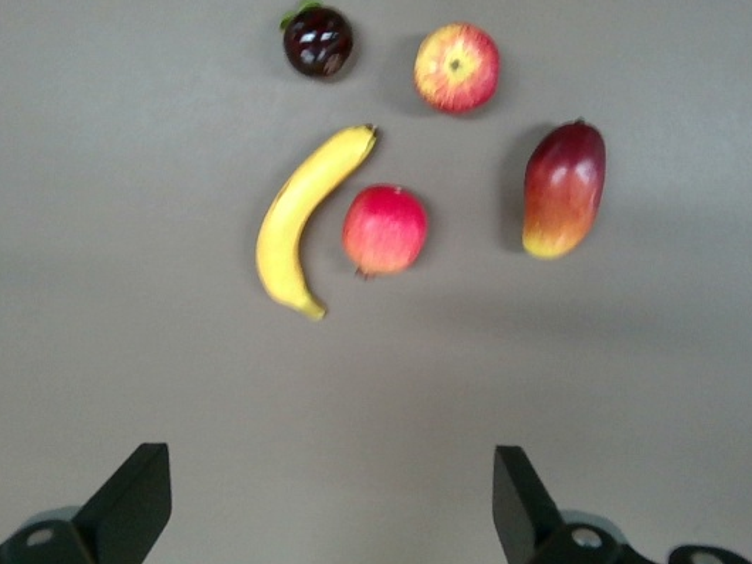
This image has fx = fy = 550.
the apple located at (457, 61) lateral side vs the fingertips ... right
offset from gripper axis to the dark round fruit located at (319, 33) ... left 29 mm, then up 230 mm
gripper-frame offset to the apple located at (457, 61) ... right 83 mm, then up 203 mm, then forward 297 mm
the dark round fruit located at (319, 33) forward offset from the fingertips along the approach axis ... 313 mm
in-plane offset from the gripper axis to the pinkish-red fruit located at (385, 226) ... right 26 mm, then up 70 mm
